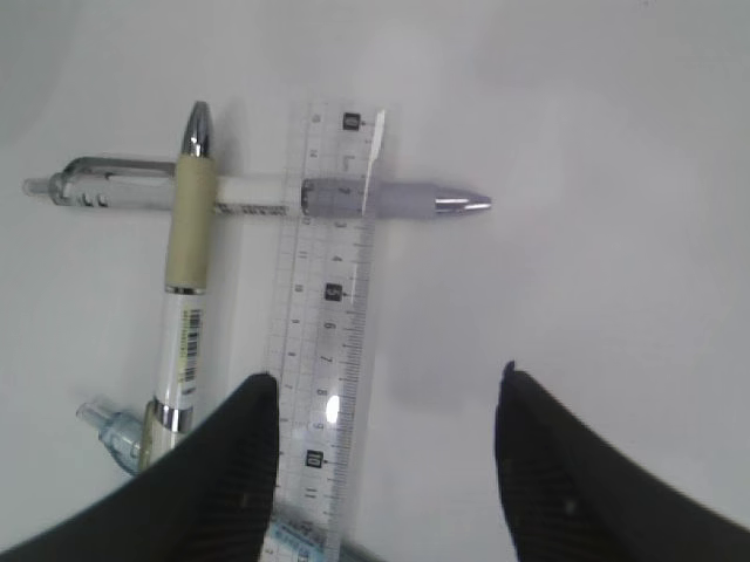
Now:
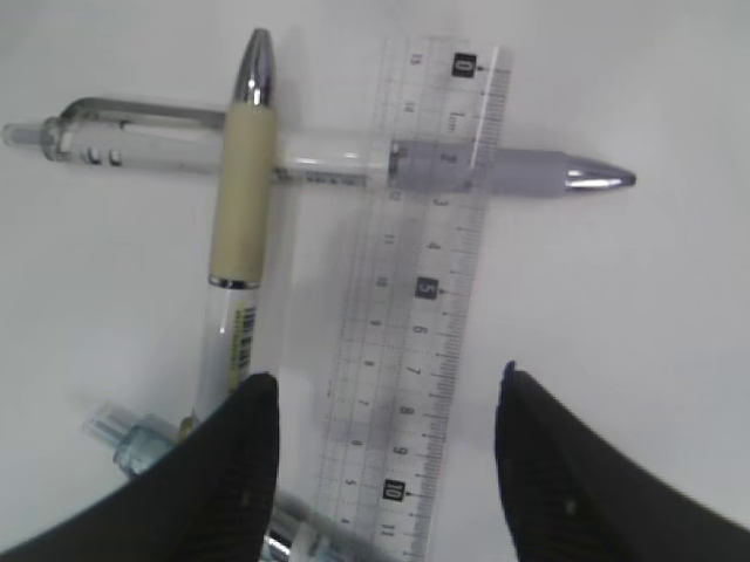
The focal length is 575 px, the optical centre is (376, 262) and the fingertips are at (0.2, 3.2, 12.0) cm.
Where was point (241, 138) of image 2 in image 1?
[187, 181]
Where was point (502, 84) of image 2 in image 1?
[380, 135]
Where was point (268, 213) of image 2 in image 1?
[210, 236]
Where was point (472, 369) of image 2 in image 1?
[375, 358]
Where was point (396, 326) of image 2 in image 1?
[311, 323]
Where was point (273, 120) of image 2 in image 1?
[212, 167]
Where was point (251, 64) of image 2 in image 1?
[194, 127]
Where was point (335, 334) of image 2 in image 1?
[264, 331]
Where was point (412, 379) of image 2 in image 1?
[326, 366]
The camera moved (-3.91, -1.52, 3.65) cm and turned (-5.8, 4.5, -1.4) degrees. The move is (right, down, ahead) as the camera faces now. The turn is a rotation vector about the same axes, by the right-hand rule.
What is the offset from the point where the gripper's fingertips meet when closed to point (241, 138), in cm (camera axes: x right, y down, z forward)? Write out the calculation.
Same point in image 1: (187, 181)
Lens distortion: small
Corrected for the turn = (187, 181) rotated by (5.8, -4.5, 1.4) degrees = (134, 112)
Parallax in x = 134 - 241 = -107 px
Pixels from centre = 134 - 376 = -242 px
Depth = (focal length * move right - pixels from centre * move ahead) / parallax = (575 * (-3.91) - (-242) * 3.65) / (-107) = (-2248.25 - (-883.3)) / (-107) = -1364.95 / (-107) = 12.8 cm
Right of the camera = (x - centre x) * depth / focal length = (241 - 376) * 12.8 / 575 = -3.0 cm
Down from the camera = (y - centre y) * depth / focal length = (138 - 262) * 12.8 / 575 = -2.8 cm
From the fingertips = (right, down, depth) - fingertips = (-3.0, -2.8, 12.8) - (0.2, 3.2, 12.0) = (-3.2, -6.0, 0.8) cm
Between the fingers? no
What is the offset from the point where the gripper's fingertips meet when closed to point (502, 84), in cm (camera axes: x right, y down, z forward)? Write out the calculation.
Same point in image 1: (380, 135)
Lens distortion: small
Corrected for the turn = (380, 135) rotated by (5.8, -4.5, 1.4) degrees = (338, 72)
Parallax in x = 338 - 502 = -164 px
Pixels from centre = 338 - 376 = -38 px
Depth = (focal length * move right - pixels from centre * move ahead) / parallax = (575 * (-3.91) - (-38) * 3.65) / (-164) = (-2248.25 - (-138.7)) / (-164) = -2109.55 / (-164) = 12.9 cm
Right of the camera = (x - centre x) * depth / focal length = (502 - 376) * 12.9 / 575 = 2.8 cm
Down from the camera = (y - centre y) * depth / focal length = (84 - 262) * 12.9 / 575 = -4.0 cm
From the fingertips = (right, down, depth) - fingertips = (2.8, -4.0, 12.9) - (0.2, 3.2, 12.0) = (2.6, -7.2, 0.9) cm
Between the fingers? no
